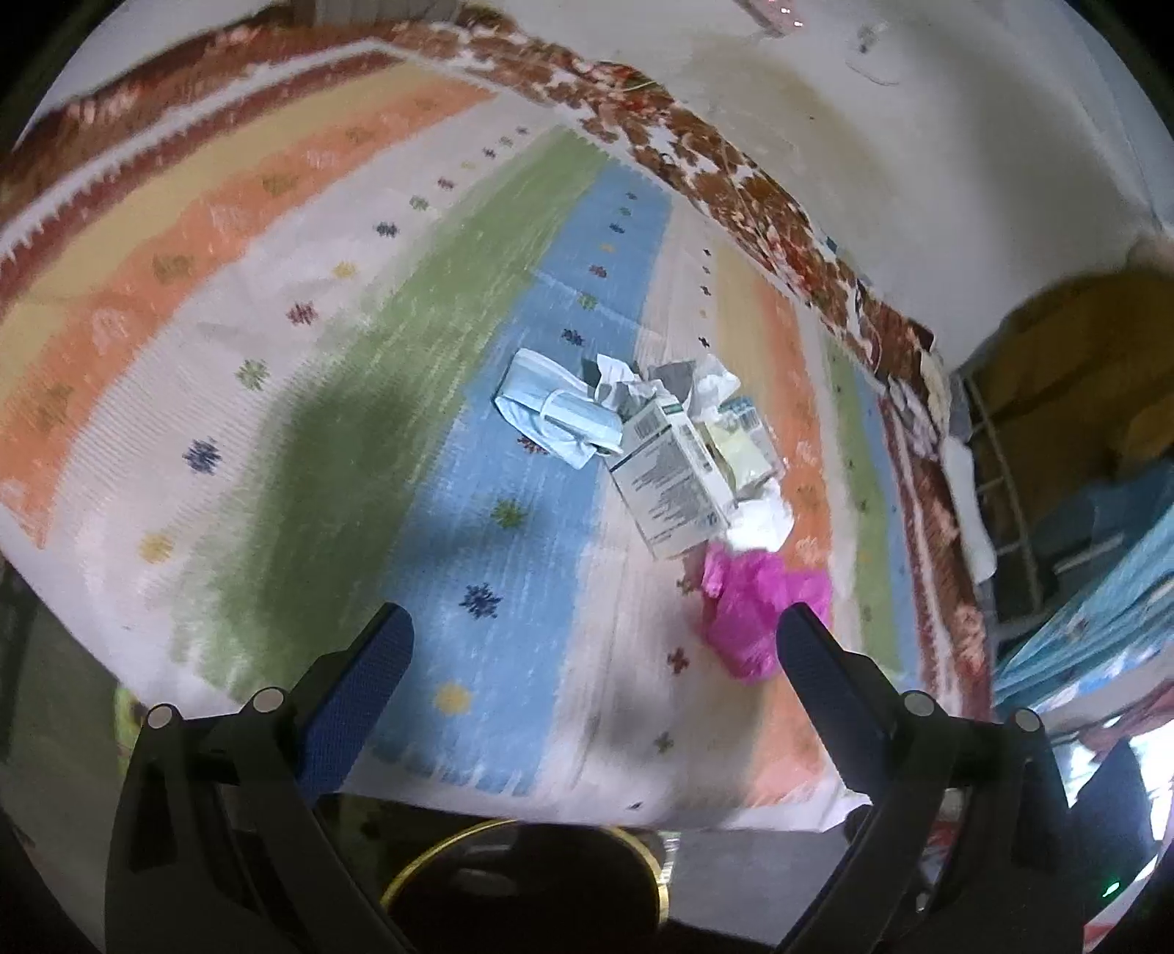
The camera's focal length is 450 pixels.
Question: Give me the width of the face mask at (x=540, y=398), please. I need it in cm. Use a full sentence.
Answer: A grasp on the face mask at (x=540, y=398) requires a jaw opening of about 9.2cm.

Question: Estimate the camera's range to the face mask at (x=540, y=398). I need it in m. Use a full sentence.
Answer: The face mask at (x=540, y=398) has a depth from the camera of 0.299m.

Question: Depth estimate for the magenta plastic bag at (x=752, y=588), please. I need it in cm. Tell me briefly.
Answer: The depth of the magenta plastic bag at (x=752, y=588) is 30.1cm.

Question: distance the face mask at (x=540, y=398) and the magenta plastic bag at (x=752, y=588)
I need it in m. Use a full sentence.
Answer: The actual distance between the face mask at (x=540, y=398) and the magenta plastic bag at (x=752, y=588) is close to 0.198m.

